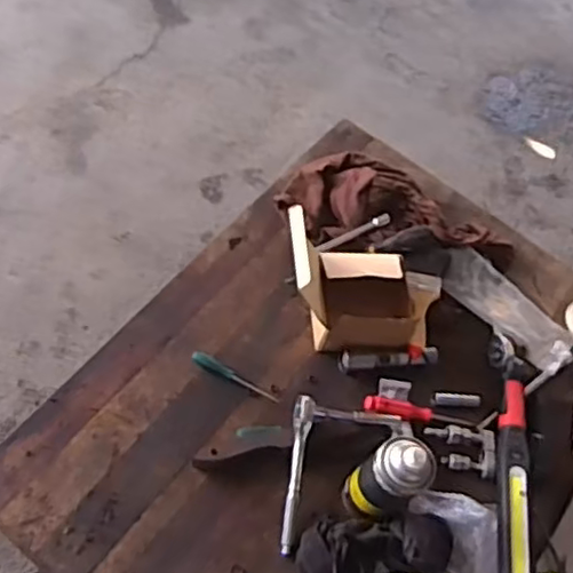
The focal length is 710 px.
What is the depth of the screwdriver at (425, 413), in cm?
97.0
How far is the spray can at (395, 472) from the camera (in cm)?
84.2
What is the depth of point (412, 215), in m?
1.097
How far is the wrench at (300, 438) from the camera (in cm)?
90.5
